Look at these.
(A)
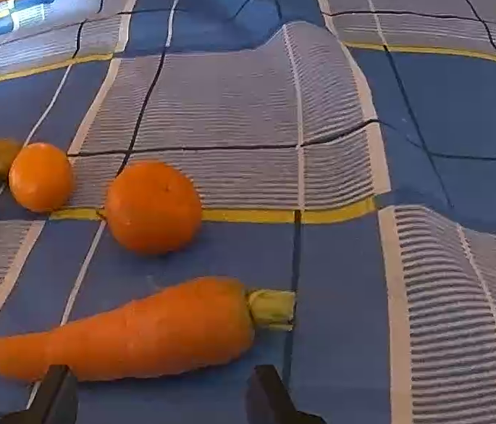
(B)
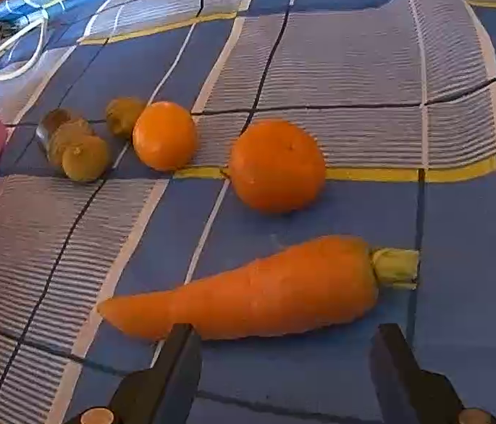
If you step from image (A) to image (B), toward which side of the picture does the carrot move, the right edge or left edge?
right edge
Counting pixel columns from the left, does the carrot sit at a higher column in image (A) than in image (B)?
no
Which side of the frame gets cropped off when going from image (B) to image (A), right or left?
left
